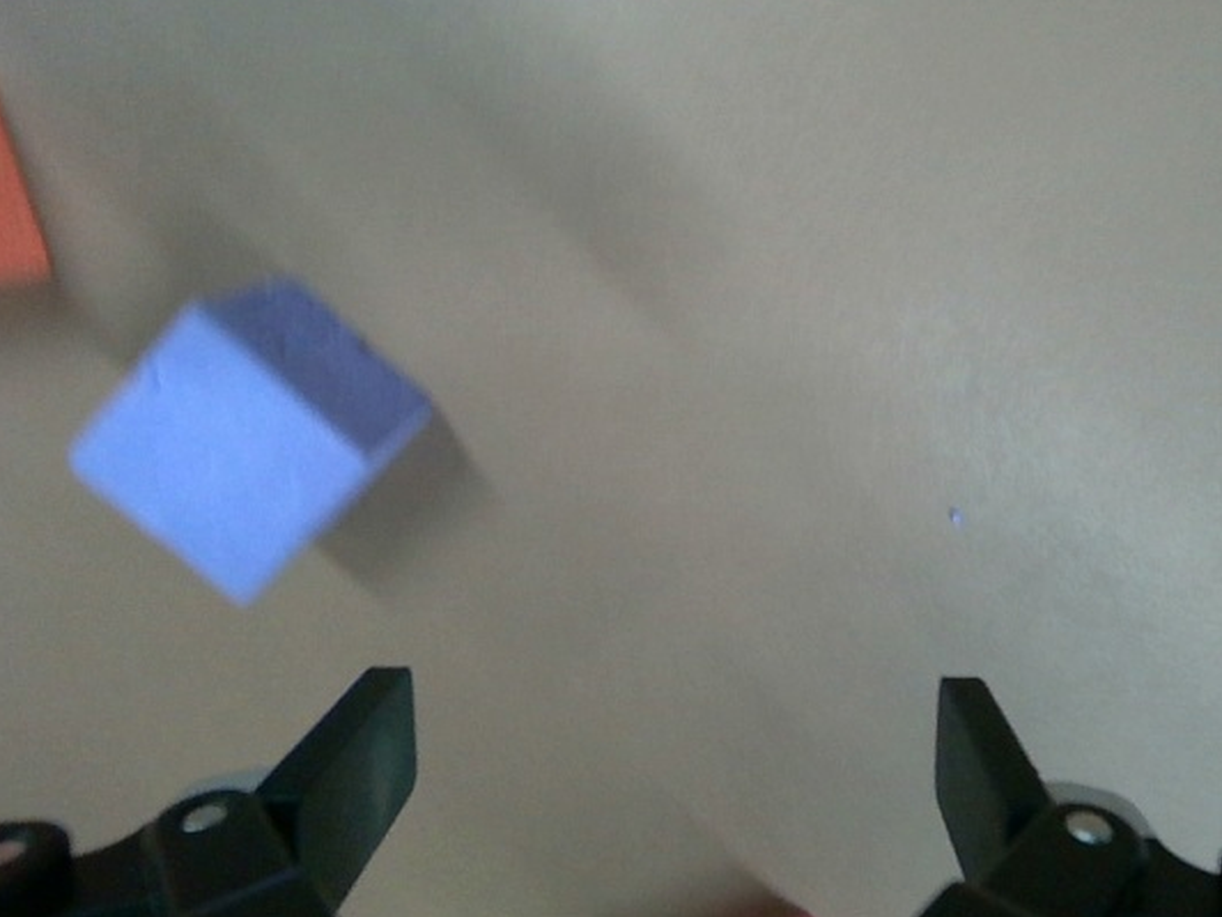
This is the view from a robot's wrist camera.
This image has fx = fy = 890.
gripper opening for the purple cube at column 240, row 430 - 82 millimeters
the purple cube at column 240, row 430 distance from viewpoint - 237 millimeters
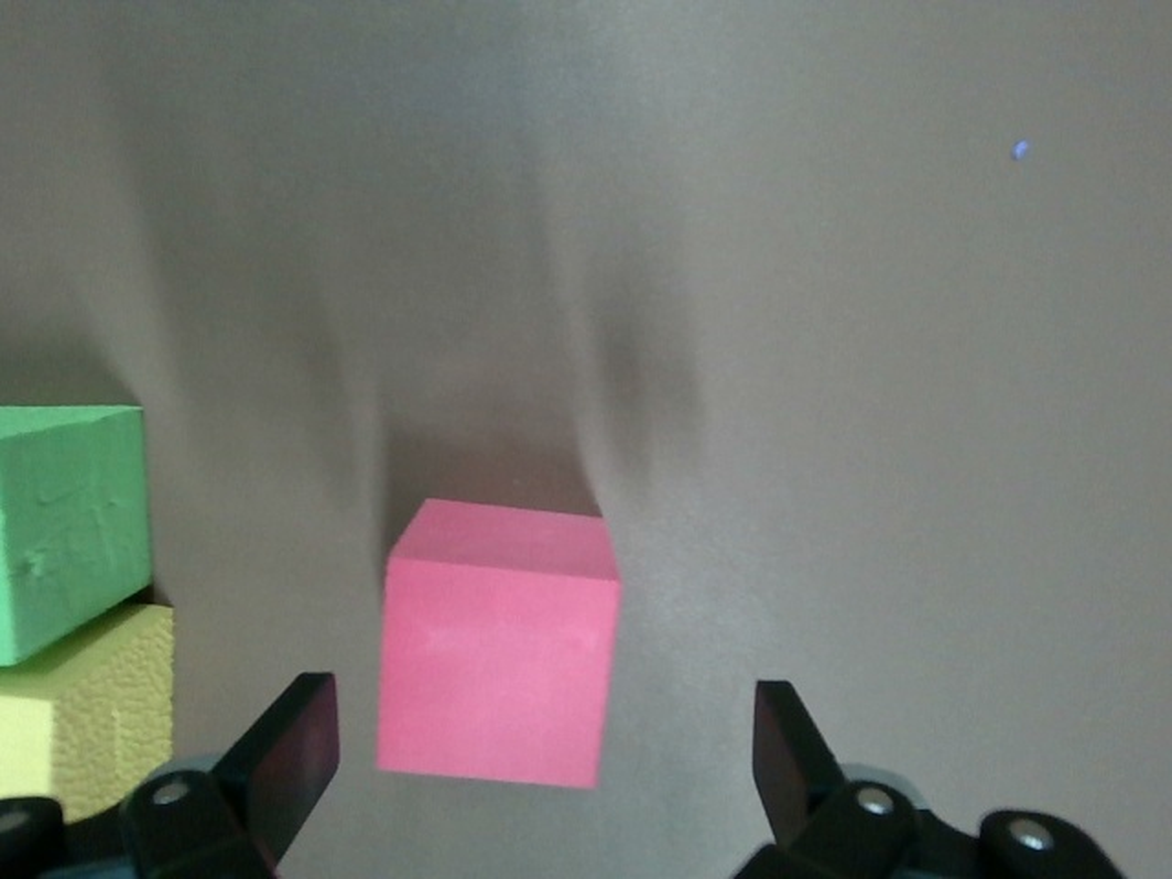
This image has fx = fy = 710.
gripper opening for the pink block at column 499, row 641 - 58 millimeters
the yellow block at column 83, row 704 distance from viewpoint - 192 millimeters
